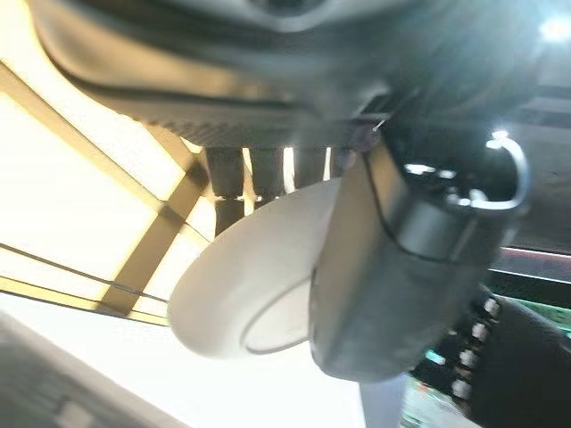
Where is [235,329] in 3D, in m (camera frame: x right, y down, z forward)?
(-0.021, 0.036, 0.097)

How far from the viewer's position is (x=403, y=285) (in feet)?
0.202

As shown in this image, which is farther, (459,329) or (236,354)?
(459,329)

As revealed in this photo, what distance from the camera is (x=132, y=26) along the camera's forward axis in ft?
0.124

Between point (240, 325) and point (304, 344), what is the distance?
37 mm

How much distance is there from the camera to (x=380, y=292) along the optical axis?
0.212 feet

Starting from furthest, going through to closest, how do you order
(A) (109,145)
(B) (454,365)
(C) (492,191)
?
1. (A) (109,145)
2. (B) (454,365)
3. (C) (492,191)

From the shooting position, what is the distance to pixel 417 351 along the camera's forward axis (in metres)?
0.078

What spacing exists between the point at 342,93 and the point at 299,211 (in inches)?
1.60

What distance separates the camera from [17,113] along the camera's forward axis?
1.396 feet

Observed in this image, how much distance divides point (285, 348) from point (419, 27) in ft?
0.379

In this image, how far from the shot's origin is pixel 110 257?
2.154ft

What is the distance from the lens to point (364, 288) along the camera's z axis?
67mm

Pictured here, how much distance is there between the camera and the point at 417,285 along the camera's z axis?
0.199ft

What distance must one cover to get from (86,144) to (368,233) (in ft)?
2.136

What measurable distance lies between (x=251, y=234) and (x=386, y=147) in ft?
0.153

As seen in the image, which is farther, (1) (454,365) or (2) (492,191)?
(1) (454,365)

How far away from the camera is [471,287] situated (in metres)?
0.062

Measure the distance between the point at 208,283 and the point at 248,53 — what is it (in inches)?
2.75

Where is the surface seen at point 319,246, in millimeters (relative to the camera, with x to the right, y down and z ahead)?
(8, 6, 84)

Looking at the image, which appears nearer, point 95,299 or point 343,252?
point 343,252

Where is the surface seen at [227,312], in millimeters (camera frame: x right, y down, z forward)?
(-23, 29, 93)

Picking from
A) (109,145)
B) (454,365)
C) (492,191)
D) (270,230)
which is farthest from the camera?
(109,145)
